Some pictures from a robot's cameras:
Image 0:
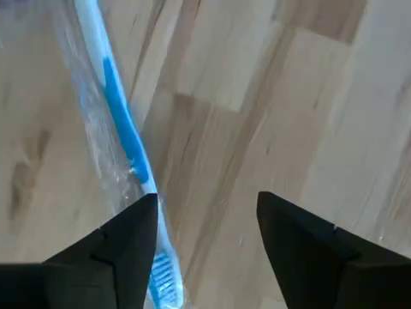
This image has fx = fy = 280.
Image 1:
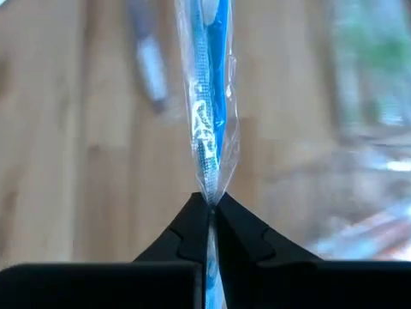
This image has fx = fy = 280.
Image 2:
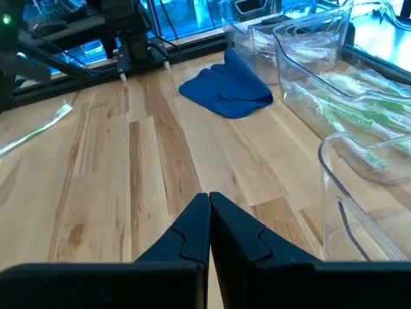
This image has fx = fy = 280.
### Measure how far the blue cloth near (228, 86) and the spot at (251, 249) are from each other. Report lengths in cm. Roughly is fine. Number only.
48

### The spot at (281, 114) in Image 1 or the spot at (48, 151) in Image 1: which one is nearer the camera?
spot at (48, 151) in Image 1

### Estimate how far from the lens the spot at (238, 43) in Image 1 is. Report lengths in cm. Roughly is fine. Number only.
29

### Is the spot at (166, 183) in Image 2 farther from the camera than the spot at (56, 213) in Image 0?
yes

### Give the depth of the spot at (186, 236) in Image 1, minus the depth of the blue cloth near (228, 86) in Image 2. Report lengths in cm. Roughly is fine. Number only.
-45

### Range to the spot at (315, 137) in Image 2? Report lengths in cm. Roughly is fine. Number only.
37

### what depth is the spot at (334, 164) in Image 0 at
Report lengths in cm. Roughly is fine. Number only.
15

